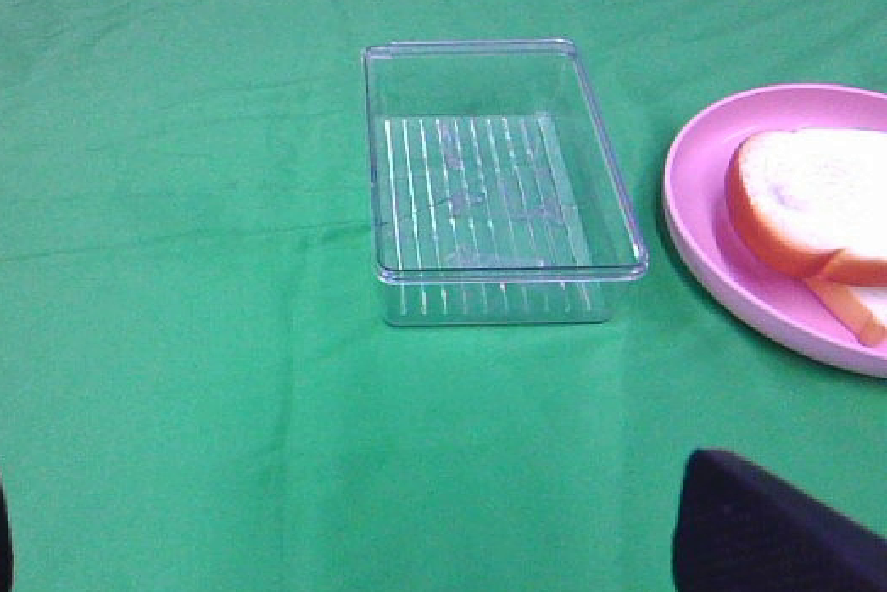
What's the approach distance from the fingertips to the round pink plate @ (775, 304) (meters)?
0.310 m
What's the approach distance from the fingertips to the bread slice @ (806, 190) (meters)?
0.338 m
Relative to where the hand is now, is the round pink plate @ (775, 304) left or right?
right
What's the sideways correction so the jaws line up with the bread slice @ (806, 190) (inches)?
right by 10.0 in
